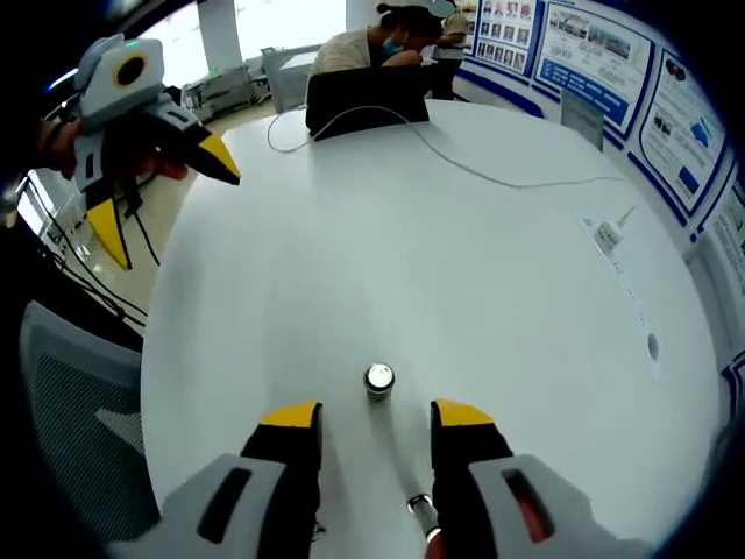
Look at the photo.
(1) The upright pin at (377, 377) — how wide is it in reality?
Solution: Roughly 1.5 cm
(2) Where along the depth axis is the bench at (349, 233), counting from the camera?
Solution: Roughly 22.9 cm
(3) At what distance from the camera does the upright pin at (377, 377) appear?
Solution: Roughly 10.7 cm
